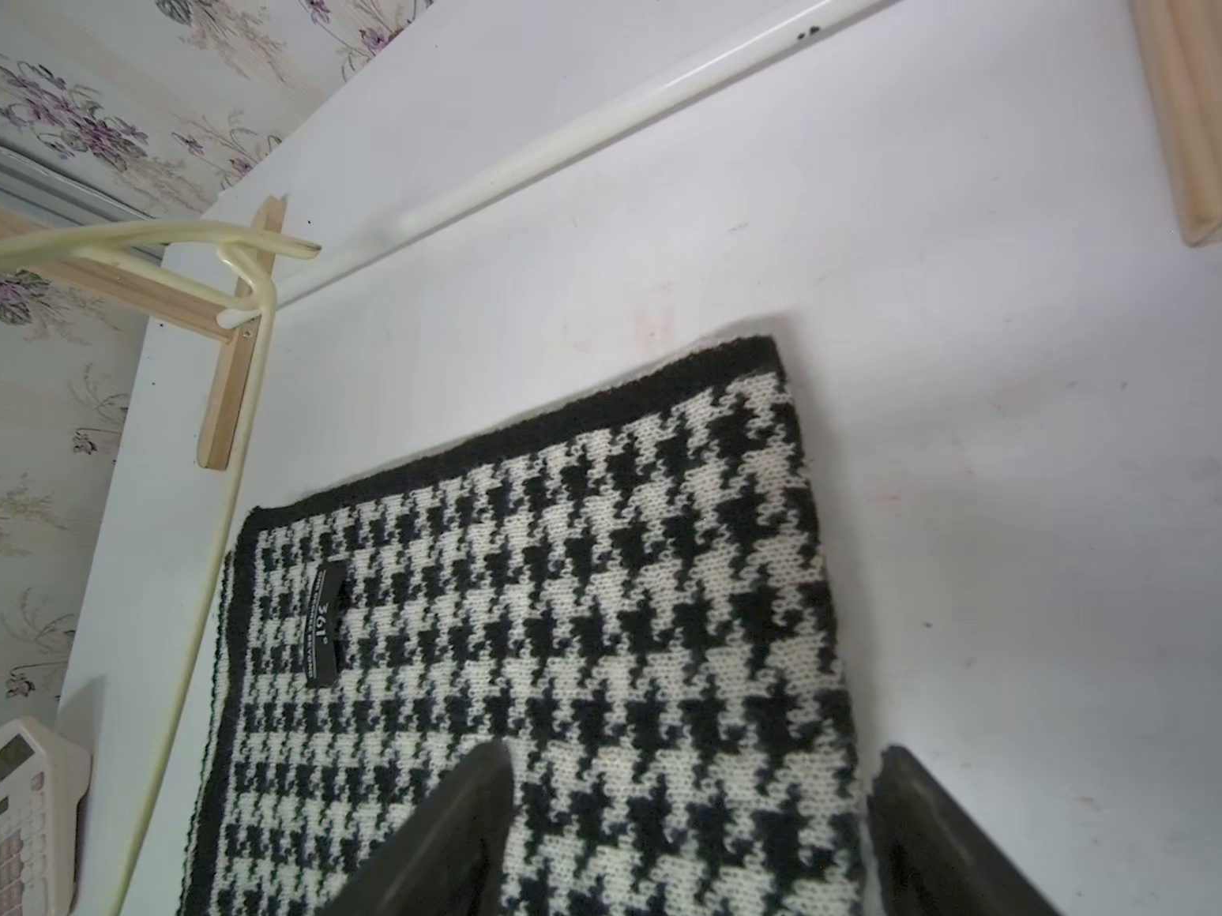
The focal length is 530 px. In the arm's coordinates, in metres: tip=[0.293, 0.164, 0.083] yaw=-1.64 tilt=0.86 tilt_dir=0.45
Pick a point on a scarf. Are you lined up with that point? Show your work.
Scarf: pixel (573, 616)
Where the gripper would land if lowered vertically: (791, 721)
Error right in the image ≈ -0.078 m
Error up in the image ≈ 0.026 m
Image right, in the arm's axes = (cos(yaw), sin(yaw)) = (cos(-1.64), sin(-1.64)) = (-0.069, -0.998)
Image up, in the arm's axes = (-sin(yaw), cos(yaw)) = (0.998, -0.069)
Move = error right × image right + error up × image up = -0.078 × (-0.069, -0.998) + 0.026 × (0.998, -0.069) = (0.031, 0.076) m
Target = tip + move = (0.293, 0.164) + (0.031, 0.076) = (0.324, 0.240) m
Length of the move = √(0.031² + 0.076²) = 0.082 m
Lined up (within 0.02 m)? 0.082 ≥ 0.02, so no
